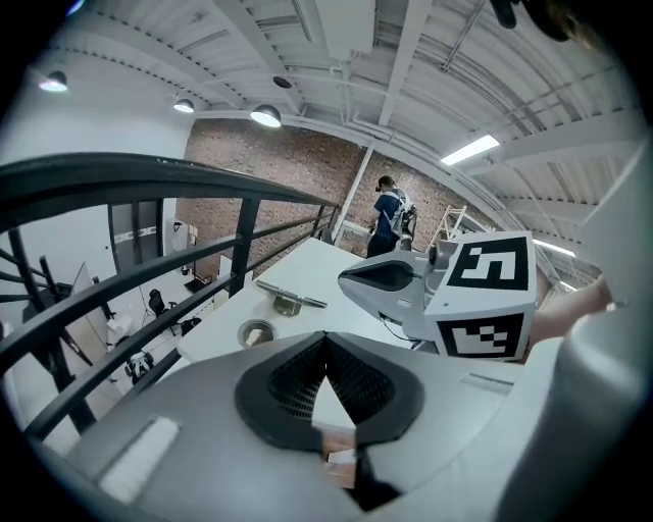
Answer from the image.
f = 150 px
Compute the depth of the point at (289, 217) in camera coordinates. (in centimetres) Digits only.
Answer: 361
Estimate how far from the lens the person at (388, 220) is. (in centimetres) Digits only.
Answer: 188
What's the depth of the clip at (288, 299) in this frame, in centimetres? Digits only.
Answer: 32
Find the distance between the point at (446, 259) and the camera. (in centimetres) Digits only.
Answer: 12
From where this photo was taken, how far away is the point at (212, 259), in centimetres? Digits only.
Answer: 422
